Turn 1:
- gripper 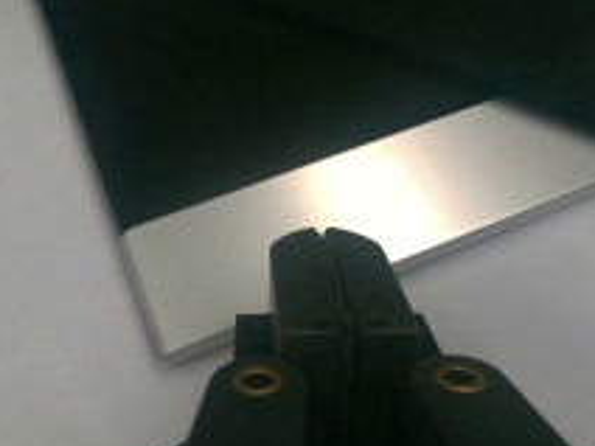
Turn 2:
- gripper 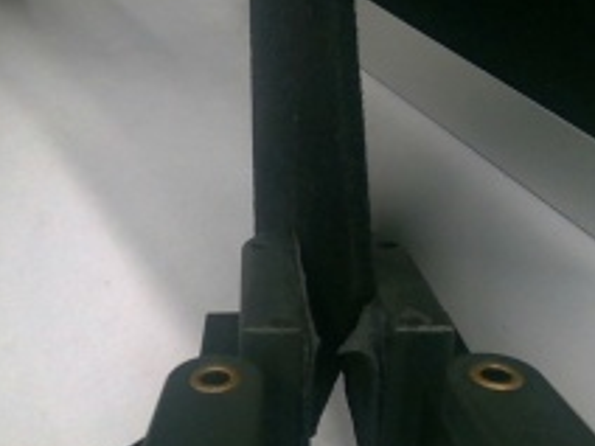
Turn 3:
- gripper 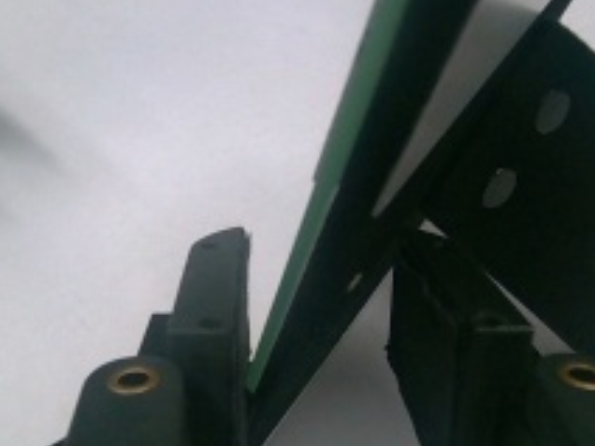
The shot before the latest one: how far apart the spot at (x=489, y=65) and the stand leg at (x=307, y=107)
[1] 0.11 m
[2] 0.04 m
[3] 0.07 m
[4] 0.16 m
3
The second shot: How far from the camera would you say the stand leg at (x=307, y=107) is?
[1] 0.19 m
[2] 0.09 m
2
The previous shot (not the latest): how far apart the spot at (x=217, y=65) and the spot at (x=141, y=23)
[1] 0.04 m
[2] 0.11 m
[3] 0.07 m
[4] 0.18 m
1
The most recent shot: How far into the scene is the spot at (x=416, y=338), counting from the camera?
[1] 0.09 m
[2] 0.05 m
1
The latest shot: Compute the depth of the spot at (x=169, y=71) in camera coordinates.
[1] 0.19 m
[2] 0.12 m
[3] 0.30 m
3
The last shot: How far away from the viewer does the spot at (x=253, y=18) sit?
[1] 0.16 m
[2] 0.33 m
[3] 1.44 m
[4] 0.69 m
2
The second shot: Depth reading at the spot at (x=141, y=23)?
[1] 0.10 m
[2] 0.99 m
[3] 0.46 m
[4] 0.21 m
4
